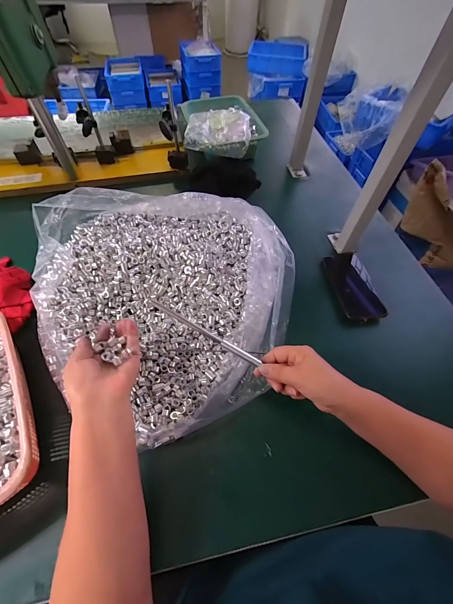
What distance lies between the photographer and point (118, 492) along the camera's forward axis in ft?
0.94

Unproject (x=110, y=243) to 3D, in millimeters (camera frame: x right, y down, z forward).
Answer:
(-218, -109, 511)

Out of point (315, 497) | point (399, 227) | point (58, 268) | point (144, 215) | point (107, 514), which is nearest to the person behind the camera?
point (107, 514)

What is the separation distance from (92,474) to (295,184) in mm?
754

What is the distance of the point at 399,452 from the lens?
352 mm

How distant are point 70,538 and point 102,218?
0.50 metres

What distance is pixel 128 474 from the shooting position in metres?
0.30

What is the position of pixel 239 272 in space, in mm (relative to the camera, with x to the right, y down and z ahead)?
(23, -54, 495)

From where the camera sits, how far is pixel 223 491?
0.38 metres

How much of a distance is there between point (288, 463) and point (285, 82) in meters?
2.07

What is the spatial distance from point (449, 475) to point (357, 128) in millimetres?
1412

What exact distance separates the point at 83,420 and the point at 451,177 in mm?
1476

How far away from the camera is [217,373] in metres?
0.43

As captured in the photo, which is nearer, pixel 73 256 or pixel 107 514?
pixel 107 514

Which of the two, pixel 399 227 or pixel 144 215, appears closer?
pixel 144 215

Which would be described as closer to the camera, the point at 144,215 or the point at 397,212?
the point at 144,215

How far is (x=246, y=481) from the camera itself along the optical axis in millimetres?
391

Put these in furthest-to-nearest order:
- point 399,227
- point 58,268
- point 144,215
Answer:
point 399,227 > point 144,215 > point 58,268

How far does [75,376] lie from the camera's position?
1.027ft

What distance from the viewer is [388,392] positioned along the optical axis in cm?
55.9

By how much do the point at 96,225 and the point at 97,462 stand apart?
0.43 m

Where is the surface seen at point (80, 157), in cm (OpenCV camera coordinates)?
(-39.6, -39.3, 74.4)

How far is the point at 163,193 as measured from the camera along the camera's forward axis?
756mm
